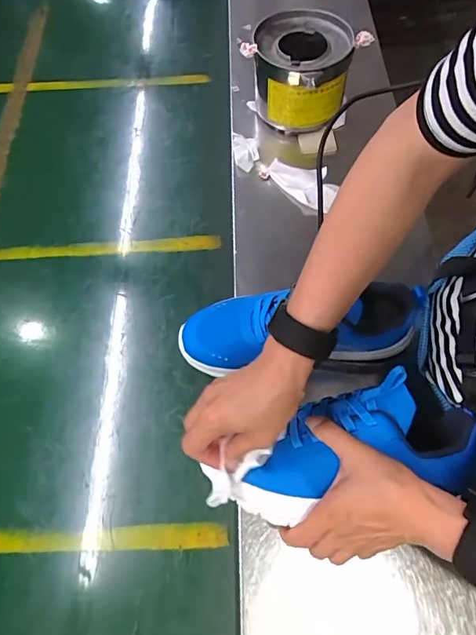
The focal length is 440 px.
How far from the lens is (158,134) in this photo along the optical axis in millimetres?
700

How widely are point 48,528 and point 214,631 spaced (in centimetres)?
19.8

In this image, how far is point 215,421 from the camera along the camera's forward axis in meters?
0.354

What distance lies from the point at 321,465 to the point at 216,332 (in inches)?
6.64

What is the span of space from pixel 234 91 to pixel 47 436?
1.890 ft

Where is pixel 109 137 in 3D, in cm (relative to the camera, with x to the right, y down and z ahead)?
(-21.3, -29.9, 71.0)

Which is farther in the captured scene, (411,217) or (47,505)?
(47,505)

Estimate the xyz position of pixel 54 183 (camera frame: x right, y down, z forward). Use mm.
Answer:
(-287, -212, 680)

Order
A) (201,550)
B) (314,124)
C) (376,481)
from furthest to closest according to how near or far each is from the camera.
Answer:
(314,124)
(201,550)
(376,481)

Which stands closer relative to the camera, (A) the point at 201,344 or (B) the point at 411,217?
(B) the point at 411,217

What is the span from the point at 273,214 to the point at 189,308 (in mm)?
180

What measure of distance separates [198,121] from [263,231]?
0.257m

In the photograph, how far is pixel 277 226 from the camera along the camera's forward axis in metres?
0.602

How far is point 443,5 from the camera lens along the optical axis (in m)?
1.496

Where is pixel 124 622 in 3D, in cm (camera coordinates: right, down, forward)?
(-11.2, 29.8, 46.3)

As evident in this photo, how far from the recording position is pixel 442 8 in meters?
1.493

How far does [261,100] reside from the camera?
0.664m

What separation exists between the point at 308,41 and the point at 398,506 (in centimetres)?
59.5

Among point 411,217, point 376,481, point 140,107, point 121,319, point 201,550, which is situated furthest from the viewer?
point 140,107

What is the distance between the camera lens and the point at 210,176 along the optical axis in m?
0.660

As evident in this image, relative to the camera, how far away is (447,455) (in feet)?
1.236

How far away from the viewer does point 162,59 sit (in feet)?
2.549

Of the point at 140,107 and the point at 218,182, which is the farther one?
the point at 140,107
